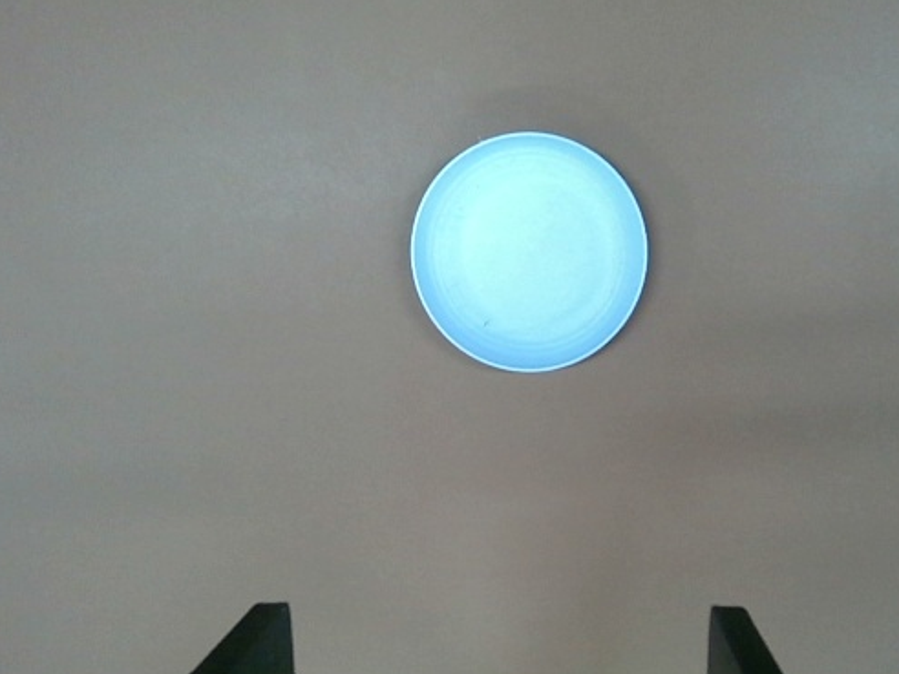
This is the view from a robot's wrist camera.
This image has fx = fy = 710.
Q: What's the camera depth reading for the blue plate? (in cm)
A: 61.5 cm
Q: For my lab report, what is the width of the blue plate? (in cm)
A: 19.8 cm
